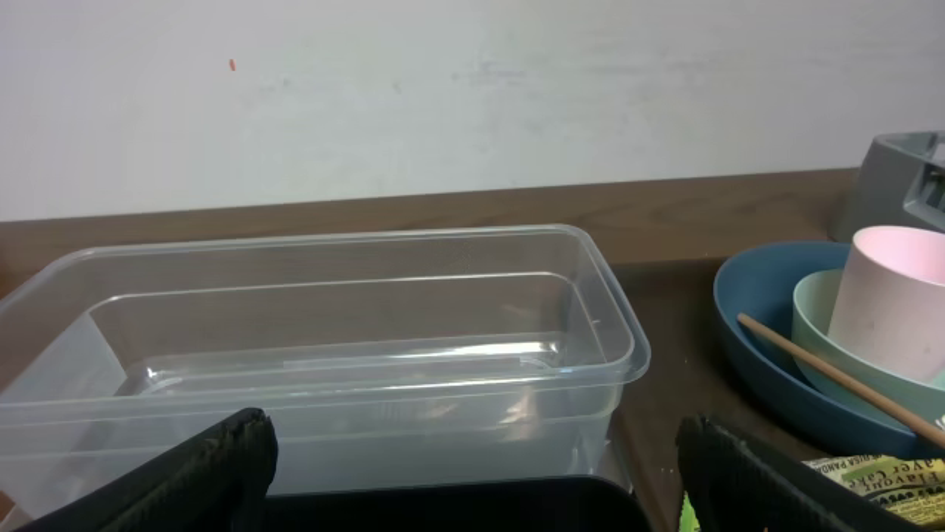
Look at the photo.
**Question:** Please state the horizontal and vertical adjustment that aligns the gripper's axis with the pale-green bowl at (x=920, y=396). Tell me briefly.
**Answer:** Move 9.4 in right and 4.0 in down.

